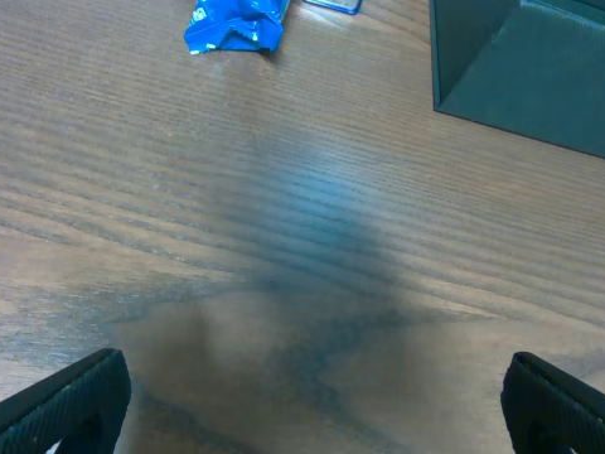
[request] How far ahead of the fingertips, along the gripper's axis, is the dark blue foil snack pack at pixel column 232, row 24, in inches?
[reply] Roughly 7.3 inches.
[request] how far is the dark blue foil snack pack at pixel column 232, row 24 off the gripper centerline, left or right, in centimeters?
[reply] 4.5 centimeters to the left.
